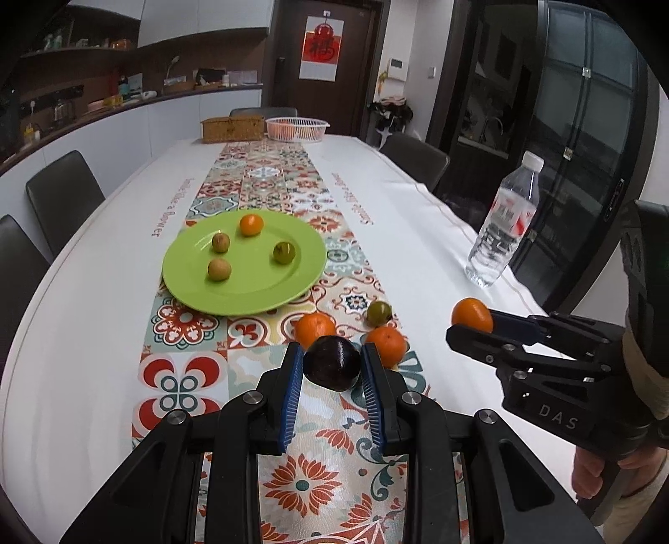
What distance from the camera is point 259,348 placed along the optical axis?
24.1 cm

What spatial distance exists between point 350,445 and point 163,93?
2347 mm

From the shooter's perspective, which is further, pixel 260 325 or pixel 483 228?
pixel 483 228

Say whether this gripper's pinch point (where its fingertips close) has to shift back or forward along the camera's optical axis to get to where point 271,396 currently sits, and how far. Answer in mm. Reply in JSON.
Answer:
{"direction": "back", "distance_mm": 50}

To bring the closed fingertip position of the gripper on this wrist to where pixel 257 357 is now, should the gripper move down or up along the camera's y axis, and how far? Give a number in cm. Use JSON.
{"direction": "down", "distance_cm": 3.5}

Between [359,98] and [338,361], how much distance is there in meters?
2.574

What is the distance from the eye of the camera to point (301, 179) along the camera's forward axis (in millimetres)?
574

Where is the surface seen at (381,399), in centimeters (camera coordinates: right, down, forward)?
(1.7, 3.9, 7.9)

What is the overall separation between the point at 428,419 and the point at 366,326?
215 millimetres

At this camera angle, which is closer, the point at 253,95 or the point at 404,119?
the point at 253,95

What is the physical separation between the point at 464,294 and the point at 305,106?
232.9cm

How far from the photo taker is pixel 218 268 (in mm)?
279

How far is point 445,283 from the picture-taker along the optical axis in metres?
0.356

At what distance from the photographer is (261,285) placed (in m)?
0.297

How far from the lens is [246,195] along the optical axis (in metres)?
0.483

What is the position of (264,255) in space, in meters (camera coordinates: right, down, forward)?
(-0.090, -0.038, 0.339)

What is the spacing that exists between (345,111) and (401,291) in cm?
237.8

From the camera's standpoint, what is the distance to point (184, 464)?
49mm

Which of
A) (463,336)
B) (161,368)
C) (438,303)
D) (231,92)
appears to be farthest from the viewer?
(231,92)

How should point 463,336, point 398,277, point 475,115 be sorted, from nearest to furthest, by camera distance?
point 463,336
point 398,277
point 475,115

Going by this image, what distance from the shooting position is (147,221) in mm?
383

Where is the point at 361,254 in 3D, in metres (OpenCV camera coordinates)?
(0.044, -0.044, 0.378)

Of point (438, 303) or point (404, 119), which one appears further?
point (404, 119)

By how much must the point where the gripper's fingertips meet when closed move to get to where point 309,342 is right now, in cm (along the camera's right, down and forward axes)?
(-2.0, 1.7, 9.5)

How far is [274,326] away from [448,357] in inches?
7.66

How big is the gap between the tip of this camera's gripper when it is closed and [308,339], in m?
0.098

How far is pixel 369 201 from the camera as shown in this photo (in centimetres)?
53.0
